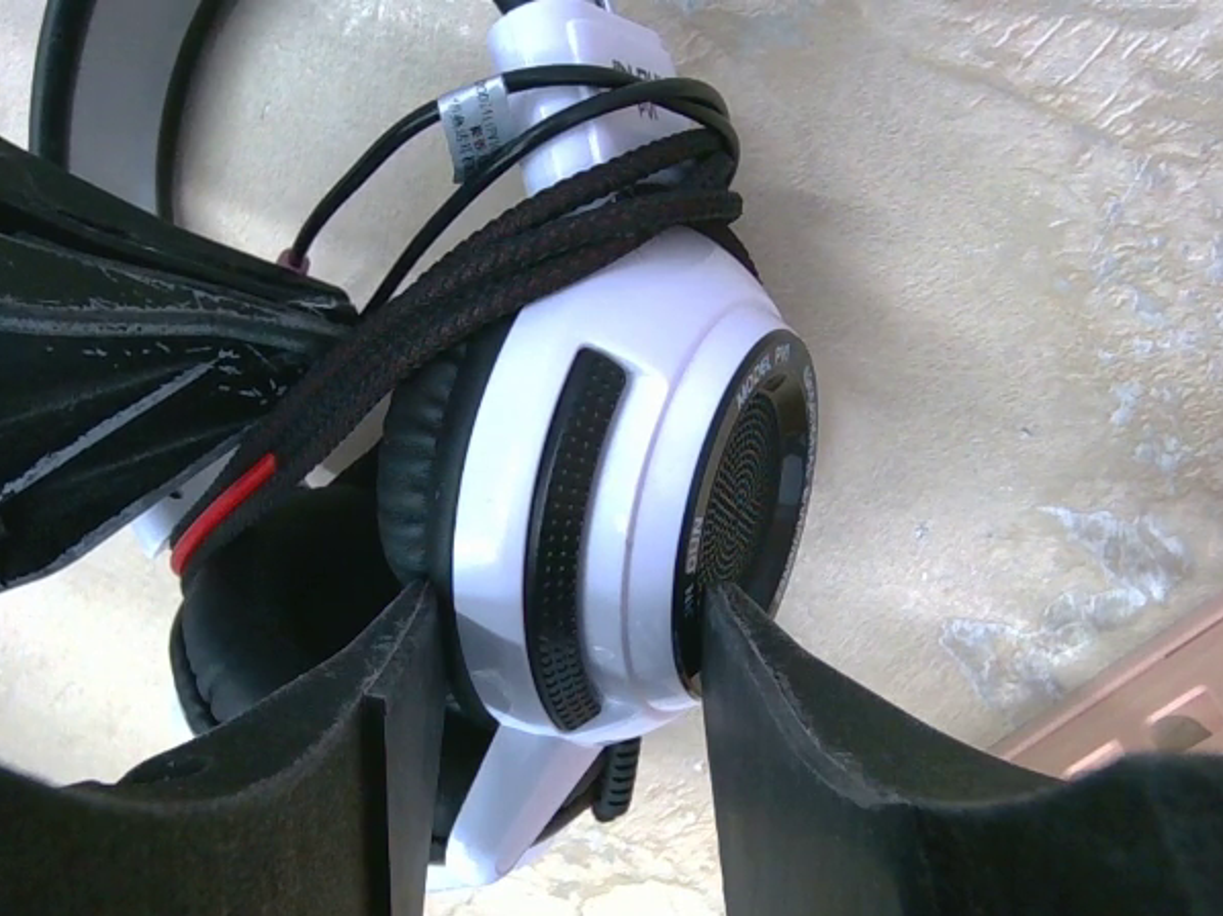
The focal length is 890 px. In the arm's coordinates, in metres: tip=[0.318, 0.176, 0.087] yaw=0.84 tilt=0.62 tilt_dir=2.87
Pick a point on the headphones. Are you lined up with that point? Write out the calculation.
Headphones: at (577, 485)
Where the gripper would land, going straight down: (575, 595)
Gap right in the picture ≈ 0.005 m
Gap up in the picture ≈ 0.025 m
Picture right, in the arm's axes = (cos(yaw), sin(yaw)) = (cos(0.84), sin(0.84)) = (0.667, 0.745)
Picture up, in the arm's axes = (-sin(yaw), cos(yaw)) = (-0.745, 0.667)
Move = gap right × picture right + gap up × picture up = 0.005 × (0.667, 0.745) + 0.025 × (-0.745, 0.667) = (-0.015, 0.020) m
Target = tip + move = (0.318, 0.176) + (-0.015, 0.020) = (0.303, 0.196) m
Distance to move = √((-0.015)² + 0.020²) = 0.025 m
Lined up (within 0.02 m)? 0.025 ≥ 0.02, so no
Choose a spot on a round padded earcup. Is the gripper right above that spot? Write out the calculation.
Round padded earcup: at (295, 587)
Where the gripper would land, going straight down: (575, 595)
Gap right in the picture ≈ -0.056 m
Gap up in the picture ≈ -0.008 m
Picture right, in the arm's axes = (cos(yaw), sin(yaw)) = (cos(0.84), sin(0.84)) = (0.667, 0.745)
Picture up, in the arm's axes = (-sin(yaw), cos(yaw)) = (-0.745, 0.667)
Move = gap right × picture right + gap up × picture up = -0.056 × (0.667, 0.745) + (-0.008) × (-0.745, 0.667) = (-0.031, -0.047) m
Target = tip + move = (0.318, 0.176) + (-0.031, -0.047) = (0.287, 0.129) m
Distance to move = √((-0.031)² + (-0.047)²) = 0.056 m
Lined up (within 0.02 m)? 0.056 ≥ 0.02, so no
